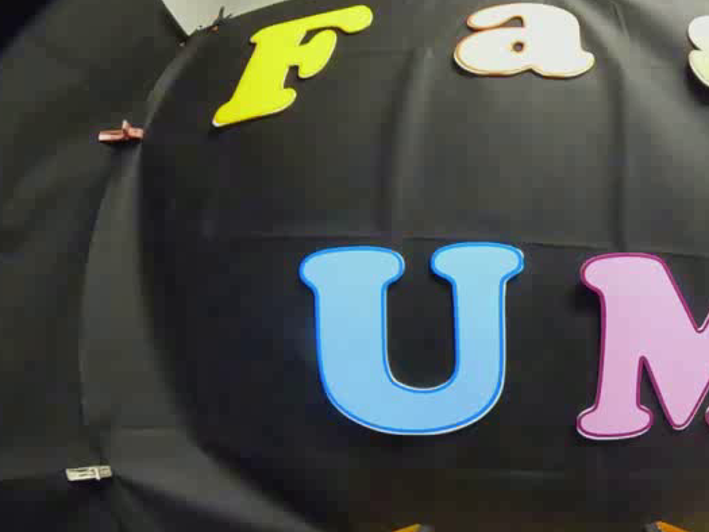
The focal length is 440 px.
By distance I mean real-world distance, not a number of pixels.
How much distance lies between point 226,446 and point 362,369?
32.9 centimetres

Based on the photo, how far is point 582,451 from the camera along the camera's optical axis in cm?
50.9

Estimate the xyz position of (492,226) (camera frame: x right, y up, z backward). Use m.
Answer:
(0.189, 0.066, -0.585)

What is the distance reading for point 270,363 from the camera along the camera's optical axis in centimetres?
68.3

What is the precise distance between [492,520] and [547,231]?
21.04 inches

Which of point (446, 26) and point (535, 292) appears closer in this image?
point (535, 292)

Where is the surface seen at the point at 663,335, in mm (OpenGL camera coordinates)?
(412, -99, -466)

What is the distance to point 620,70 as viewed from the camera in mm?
561

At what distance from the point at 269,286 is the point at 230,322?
10.2 centimetres

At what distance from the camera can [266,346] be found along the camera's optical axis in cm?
68.8

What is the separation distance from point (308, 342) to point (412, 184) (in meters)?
0.308

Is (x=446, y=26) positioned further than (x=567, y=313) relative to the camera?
Yes

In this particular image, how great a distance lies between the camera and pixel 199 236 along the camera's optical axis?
77.0 centimetres

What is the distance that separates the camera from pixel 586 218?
1.760 feet

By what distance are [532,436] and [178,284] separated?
67.8cm

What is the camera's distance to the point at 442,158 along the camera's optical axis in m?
0.636

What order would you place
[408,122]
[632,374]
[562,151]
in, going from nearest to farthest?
[632,374] < [562,151] < [408,122]

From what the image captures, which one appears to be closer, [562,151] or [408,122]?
[562,151]

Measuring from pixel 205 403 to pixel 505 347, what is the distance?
1.765 feet

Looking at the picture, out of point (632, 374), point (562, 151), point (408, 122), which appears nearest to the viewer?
point (632, 374)

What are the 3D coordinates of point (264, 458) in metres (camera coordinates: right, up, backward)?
(-0.186, -0.355, -0.686)

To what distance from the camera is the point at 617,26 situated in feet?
1.890

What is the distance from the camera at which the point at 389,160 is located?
0.665m
